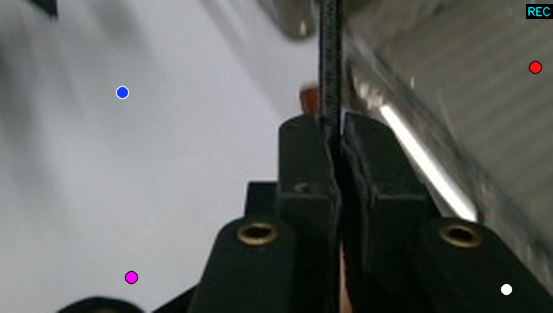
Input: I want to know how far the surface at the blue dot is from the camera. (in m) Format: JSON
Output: {"value_m": 0.298}
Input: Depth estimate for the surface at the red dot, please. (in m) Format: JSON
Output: {"value_m": 0.252}
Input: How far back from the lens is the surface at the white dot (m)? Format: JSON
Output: {"value_m": 0.057}
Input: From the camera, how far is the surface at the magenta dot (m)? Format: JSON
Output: {"value_m": 0.244}
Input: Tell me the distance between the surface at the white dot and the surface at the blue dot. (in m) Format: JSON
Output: {"value_m": 0.274}
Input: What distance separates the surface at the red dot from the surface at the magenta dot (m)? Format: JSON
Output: {"value_m": 0.229}
